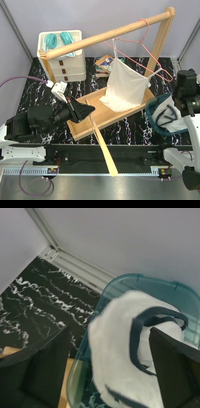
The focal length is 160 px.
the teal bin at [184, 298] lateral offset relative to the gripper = right 18.6 cm
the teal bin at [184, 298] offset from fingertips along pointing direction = 19.9 cm
